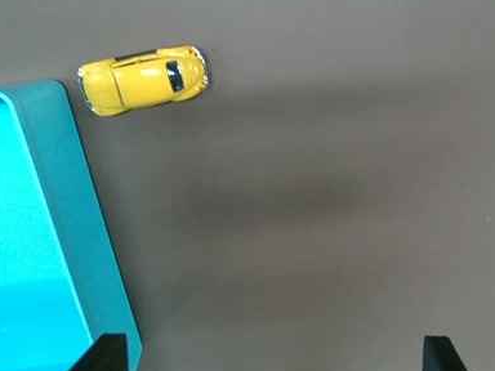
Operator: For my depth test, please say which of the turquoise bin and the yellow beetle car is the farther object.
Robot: The turquoise bin is further away.
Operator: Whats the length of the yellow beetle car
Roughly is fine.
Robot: My estimate is 0.11 meters.
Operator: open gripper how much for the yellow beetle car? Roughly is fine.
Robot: 0.05 meters or so.
